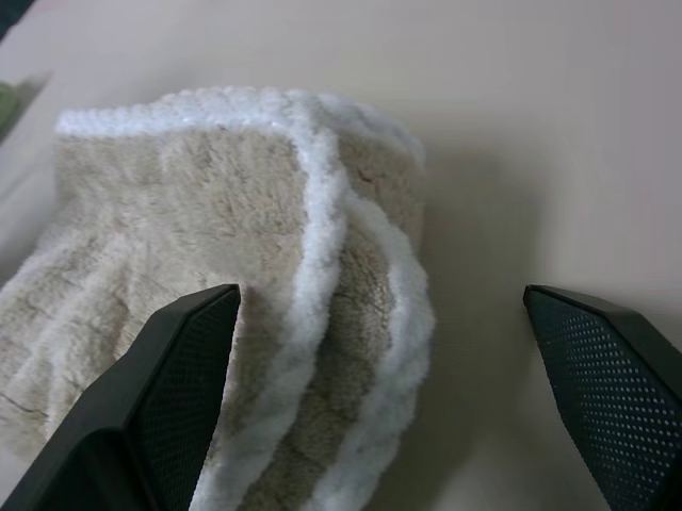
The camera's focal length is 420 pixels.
Q: Give me the depth of point column 384, row 241. (in cm)
A: 7.8 cm
Q: Which is the more faraway one, point column 72, row 179 or point column 282, row 115?
A: point column 72, row 179
Q: Tell me which of point column 178, row 347 and point column 226, row 178 is more distant from the lens.
A: point column 226, row 178
Q: Say which is more distant from the camera: point column 616, row 430 or point column 585, row 269.
A: point column 585, row 269
Q: Find the distance between point column 282, row 115 and point column 616, row 430. (in cm)
A: 8.4 cm
